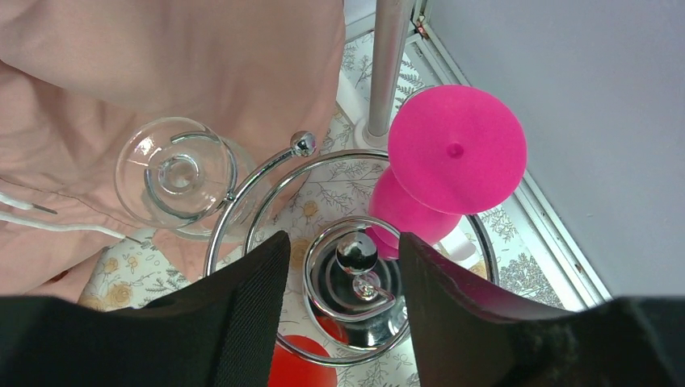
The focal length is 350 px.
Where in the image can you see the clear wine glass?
[174,173]

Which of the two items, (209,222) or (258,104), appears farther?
(258,104)

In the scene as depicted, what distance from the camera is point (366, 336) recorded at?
1.275ft

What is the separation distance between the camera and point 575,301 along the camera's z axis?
1.313 feet

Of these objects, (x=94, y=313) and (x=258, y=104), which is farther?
(x=258, y=104)

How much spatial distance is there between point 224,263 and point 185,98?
275 mm

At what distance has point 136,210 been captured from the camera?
168 mm

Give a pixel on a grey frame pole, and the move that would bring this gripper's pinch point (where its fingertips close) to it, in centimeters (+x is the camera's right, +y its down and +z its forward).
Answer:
(390,64), offset (3.6, -12.2, 12.3)

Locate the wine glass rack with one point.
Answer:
[304, 143]

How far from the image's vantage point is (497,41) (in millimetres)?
417

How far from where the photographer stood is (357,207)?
0.430 meters

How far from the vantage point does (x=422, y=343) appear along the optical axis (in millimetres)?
109

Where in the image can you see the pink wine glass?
[456, 150]

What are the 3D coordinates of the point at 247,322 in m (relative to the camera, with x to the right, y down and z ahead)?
(-0.025, 0.032, 0.090)

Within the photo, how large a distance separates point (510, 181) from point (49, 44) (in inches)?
8.33

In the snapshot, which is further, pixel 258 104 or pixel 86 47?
pixel 258 104

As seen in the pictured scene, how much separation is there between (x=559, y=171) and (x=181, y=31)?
1.410 ft

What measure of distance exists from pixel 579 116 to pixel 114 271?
0.555 metres

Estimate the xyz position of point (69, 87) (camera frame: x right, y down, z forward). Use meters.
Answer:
(-0.119, -0.048, 0.149)

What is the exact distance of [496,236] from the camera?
417 millimetres

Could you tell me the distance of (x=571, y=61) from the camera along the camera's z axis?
33.6 centimetres
